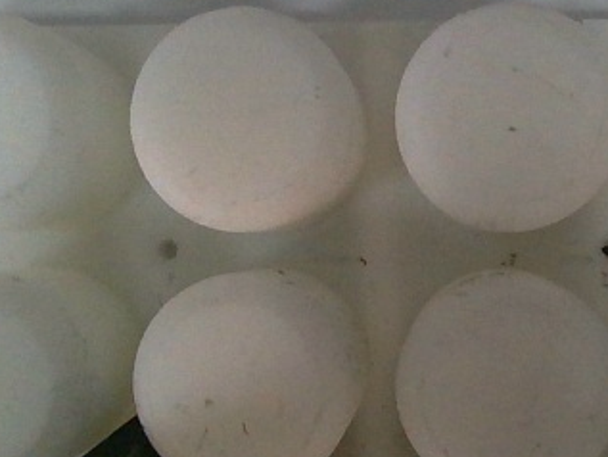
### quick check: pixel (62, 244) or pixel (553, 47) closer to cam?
Pixel (553, 47)

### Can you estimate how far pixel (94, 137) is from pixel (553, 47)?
5.5 centimetres

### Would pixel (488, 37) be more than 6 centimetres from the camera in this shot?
Yes

